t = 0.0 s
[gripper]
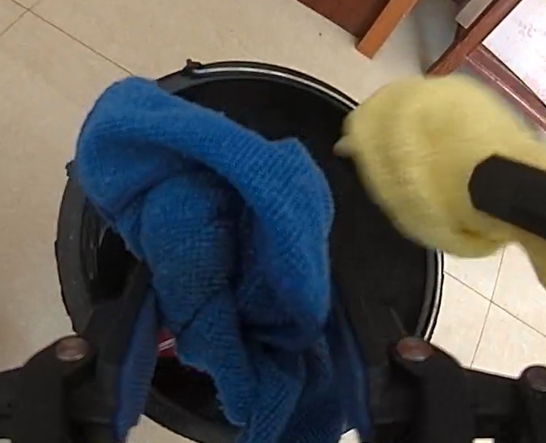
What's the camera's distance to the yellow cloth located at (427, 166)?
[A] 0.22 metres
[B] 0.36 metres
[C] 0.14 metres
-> C
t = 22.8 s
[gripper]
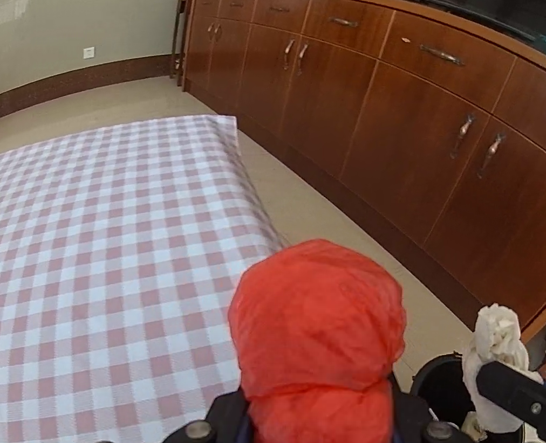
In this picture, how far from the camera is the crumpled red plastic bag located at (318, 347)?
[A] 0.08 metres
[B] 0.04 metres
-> A
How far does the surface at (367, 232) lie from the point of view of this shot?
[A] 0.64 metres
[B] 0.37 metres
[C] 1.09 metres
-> C
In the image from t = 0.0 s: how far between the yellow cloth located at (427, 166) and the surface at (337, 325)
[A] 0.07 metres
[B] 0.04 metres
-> A
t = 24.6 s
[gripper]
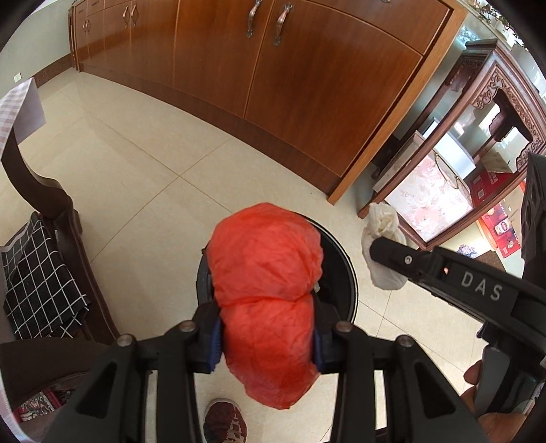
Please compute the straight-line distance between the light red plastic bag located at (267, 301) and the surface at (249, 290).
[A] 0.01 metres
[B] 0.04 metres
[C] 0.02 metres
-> A
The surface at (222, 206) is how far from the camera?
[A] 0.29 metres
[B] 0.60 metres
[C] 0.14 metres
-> B
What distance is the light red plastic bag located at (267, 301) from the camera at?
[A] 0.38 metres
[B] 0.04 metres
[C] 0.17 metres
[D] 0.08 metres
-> D
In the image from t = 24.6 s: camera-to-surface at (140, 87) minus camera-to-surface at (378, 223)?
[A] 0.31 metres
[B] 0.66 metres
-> B
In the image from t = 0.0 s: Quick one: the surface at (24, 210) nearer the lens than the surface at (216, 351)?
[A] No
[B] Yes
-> A
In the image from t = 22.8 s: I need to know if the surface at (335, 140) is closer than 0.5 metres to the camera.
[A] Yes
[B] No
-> B
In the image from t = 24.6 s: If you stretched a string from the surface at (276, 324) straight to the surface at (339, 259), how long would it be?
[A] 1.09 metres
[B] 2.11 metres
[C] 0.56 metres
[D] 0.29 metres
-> D
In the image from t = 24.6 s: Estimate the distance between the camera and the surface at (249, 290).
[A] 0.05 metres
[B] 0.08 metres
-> B
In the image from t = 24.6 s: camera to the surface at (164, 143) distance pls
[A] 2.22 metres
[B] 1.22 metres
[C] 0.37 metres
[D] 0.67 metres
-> D
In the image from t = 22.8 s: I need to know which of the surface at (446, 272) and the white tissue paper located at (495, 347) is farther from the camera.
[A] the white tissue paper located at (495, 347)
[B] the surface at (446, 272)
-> B
